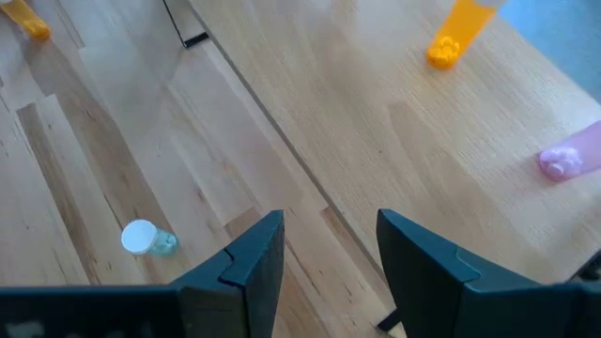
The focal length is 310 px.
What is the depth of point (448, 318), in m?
0.06
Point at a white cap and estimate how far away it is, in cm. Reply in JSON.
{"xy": [141, 233], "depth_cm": 25.0}
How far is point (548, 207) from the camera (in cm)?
18.3
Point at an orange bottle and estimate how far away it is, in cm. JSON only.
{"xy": [474, 15], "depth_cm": 17.0}
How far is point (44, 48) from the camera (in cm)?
38.2
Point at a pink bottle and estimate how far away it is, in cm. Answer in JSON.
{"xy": [570, 159], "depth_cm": 17.9}
